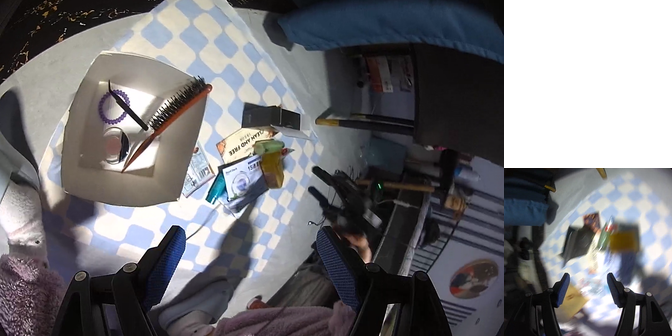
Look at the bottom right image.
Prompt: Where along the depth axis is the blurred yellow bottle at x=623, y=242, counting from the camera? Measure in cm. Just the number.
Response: 23.4

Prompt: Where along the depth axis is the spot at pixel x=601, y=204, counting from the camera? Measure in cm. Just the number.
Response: 25.4

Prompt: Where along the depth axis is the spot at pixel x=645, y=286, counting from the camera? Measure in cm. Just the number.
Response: 21.3

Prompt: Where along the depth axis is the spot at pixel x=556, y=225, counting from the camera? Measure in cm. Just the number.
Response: 36.3

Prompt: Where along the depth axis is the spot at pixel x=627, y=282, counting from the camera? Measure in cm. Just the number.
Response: 24.5

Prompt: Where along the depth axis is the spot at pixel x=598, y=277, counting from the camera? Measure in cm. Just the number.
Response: 29.1

